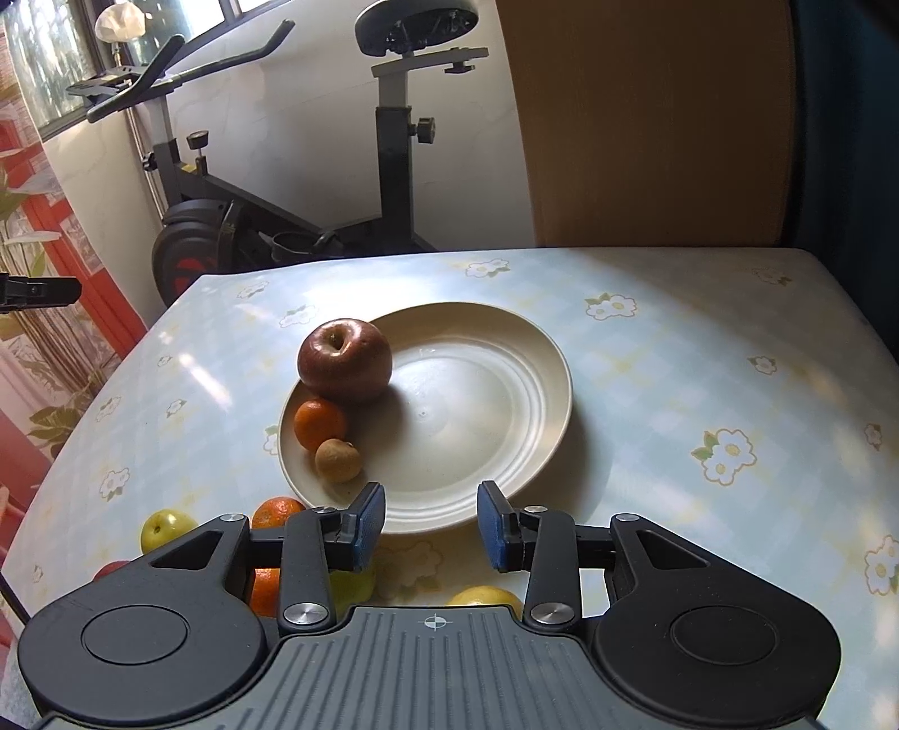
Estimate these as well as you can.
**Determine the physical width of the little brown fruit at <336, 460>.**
roughly 30 millimetres

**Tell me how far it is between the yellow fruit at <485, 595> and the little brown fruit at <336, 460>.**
roughly 125 millimetres

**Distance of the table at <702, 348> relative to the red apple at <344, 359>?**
roughly 262 millimetres

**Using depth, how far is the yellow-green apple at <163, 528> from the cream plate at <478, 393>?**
roughly 230 millimetres

